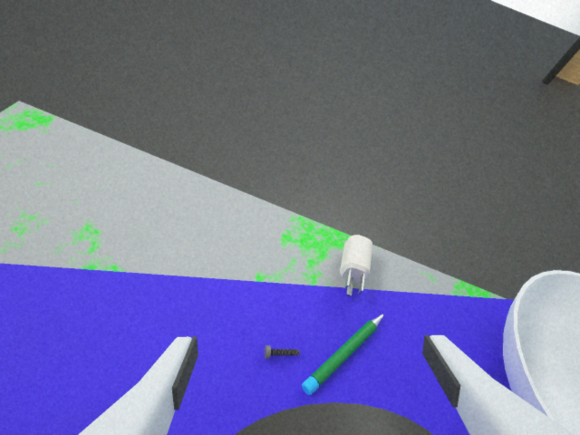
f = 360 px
Give me the difference in range between the point at column 136, row 90 and the charger at column 356, row 262, the first being farther. Measure in metres. Reply in plain English. -> Something like 1.07 m.
does the camera sit more than 1 m from the point at column 502, row 87
Write 1 for yes and 0 for no. -> 1
Along the viewing direction, how far away is the pen at column 340, row 356? Measure in metres. Reply in plain English. -> Roughly 0.27 m from the viewpoint.
how far away is the bolt at column 279, row 352 from the camera in this shot
Measure in metres. Reply in plain English. -> 0.27 m, roughly.
How far does the point at column 450, row 66 lie from the point of view of this shot? Measure in metres. Reply in plain English. -> 2.28 m or so.
Give the depth of the point at column 382, row 154 relative to the camera. Measure in metres. Reply in plain English. -> Roughly 1.52 m from the viewpoint.
Work out how far the point at column 103, row 63 is from the camera's viewpoint. Measure in metres. Reply in plain English. -> Estimated at 1.43 m.
The point at column 379, row 136 vs the point at column 194, row 120: is the first one farther from the camera? Write 1 for yes and 0 for no. -> 1
